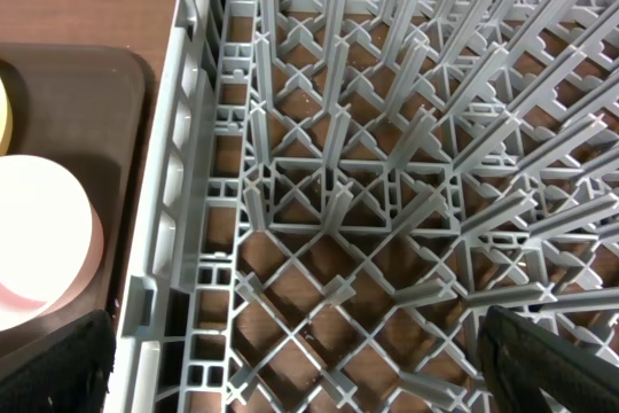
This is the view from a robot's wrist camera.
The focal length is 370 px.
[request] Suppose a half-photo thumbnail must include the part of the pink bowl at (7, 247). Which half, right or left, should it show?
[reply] left
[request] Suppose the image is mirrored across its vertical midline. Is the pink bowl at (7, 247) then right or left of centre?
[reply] right
